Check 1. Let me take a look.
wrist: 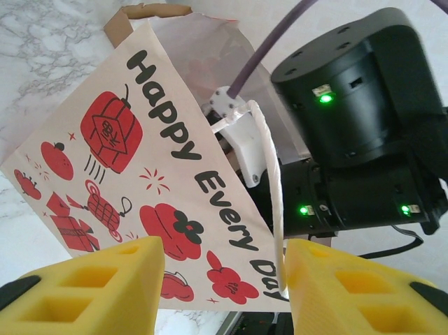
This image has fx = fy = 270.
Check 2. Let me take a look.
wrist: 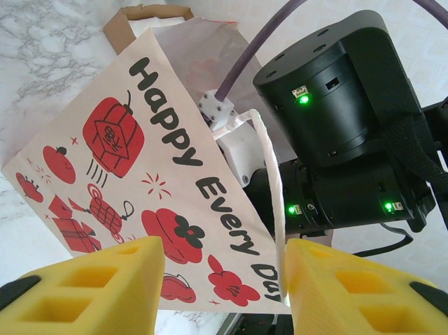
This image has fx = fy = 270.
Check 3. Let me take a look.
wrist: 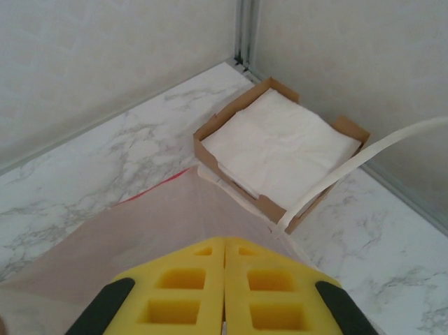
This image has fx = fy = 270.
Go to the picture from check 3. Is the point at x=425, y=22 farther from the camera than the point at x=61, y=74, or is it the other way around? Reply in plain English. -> For the point at x=425, y=22 versus the point at x=61, y=74, the deeper object is the point at x=61, y=74.
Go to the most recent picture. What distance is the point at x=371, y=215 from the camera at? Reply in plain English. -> Relative to the camera, the point at x=371, y=215 sits at a depth of 42.3 centimeters.
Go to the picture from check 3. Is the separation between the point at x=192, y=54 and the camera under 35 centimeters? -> No.
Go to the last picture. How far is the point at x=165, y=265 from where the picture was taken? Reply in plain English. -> Along the camera's viewing axis, the point at x=165, y=265 is 7.0 centimeters out.
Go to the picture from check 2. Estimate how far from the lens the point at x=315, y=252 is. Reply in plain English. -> Along the camera's viewing axis, the point at x=315, y=252 is 8.0 centimeters out.
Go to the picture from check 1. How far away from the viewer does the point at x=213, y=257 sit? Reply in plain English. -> The depth of the point at x=213, y=257 is 19.4 centimeters.
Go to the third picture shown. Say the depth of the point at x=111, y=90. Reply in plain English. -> The range from the camera to the point at x=111, y=90 is 51.2 centimeters.
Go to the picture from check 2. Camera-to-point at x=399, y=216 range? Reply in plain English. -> The camera's distance to the point at x=399, y=216 comes out to 15.3 centimeters.
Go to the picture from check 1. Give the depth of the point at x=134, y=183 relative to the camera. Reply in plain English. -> The point at x=134, y=183 lies at roughly 19.0 centimeters from the camera.
